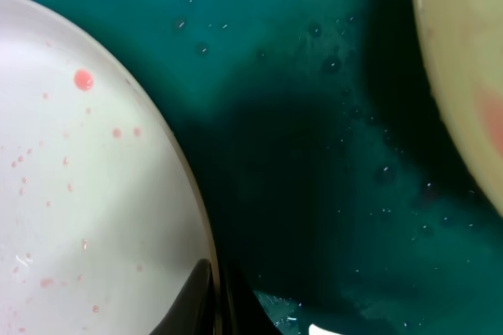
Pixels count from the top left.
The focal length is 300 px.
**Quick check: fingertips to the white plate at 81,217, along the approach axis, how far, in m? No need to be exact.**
0.02

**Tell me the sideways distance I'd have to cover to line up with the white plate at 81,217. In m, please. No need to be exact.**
left by 0.05

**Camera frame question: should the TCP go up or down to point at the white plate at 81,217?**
up

